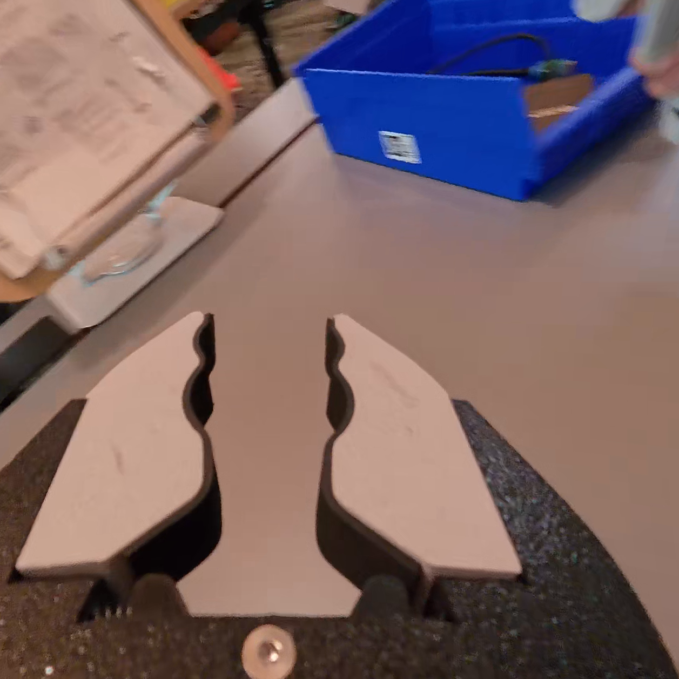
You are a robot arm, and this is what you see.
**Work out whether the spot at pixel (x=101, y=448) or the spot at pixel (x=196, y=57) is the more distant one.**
The spot at pixel (x=196, y=57).

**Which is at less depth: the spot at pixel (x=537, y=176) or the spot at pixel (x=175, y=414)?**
The spot at pixel (x=175, y=414).

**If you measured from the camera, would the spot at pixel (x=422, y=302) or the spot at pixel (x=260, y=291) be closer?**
The spot at pixel (x=422, y=302).

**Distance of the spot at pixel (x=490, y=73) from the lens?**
Approx. 554 mm.

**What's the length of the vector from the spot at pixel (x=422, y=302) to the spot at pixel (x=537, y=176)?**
Approx. 128 mm.

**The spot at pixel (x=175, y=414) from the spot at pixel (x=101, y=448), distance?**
Approx. 15 mm.

